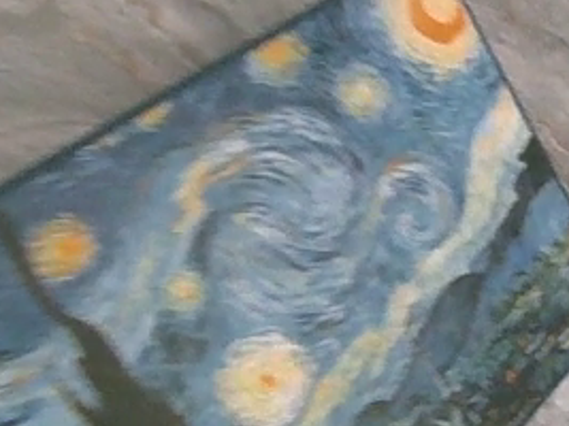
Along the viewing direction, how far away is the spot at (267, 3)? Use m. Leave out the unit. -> 0.293
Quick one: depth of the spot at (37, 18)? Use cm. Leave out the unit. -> 25.6
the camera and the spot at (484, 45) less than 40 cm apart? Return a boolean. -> true
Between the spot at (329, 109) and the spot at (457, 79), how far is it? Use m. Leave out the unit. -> 0.044
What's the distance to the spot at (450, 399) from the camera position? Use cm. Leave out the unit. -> 21.9
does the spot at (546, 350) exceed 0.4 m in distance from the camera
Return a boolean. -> false
